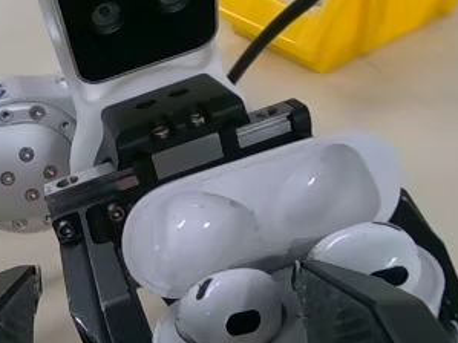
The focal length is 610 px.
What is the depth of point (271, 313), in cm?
11.4
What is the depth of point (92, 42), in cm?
16.2
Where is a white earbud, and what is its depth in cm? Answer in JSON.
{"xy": [232, 314], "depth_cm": 11.3}
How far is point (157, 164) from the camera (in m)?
0.165
